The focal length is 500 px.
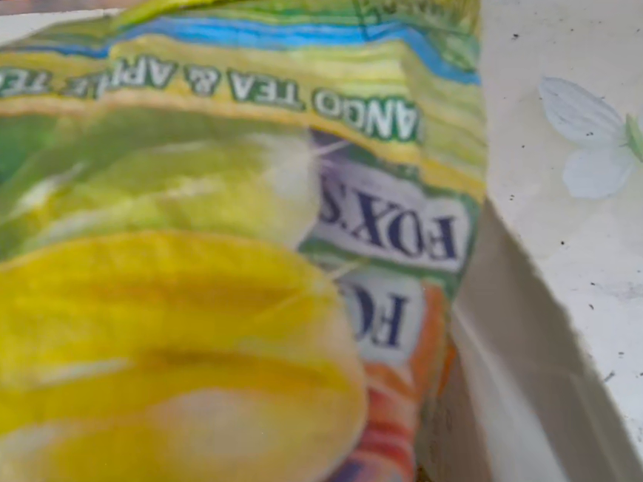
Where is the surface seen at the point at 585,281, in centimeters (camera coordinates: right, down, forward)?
(16.1, 2.2, 34.1)

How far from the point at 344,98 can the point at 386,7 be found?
18mm

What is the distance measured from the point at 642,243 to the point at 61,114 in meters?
0.363

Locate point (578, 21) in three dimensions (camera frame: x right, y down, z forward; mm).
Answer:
(177, -145, 373)

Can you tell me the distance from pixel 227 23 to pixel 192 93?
0.045 ft

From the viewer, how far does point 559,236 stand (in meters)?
0.348

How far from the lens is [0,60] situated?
62mm

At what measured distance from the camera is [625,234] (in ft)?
1.128

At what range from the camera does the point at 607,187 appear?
35.0 centimetres

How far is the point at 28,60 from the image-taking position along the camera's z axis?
0.204ft

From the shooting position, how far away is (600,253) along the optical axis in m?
0.343

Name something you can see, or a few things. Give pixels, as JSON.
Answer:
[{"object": "crumpled green packet", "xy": [166, 219]}]

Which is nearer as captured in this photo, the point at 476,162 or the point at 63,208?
the point at 63,208

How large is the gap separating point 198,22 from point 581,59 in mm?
367

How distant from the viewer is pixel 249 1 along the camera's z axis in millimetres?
74

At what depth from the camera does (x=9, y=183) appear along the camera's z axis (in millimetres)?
55
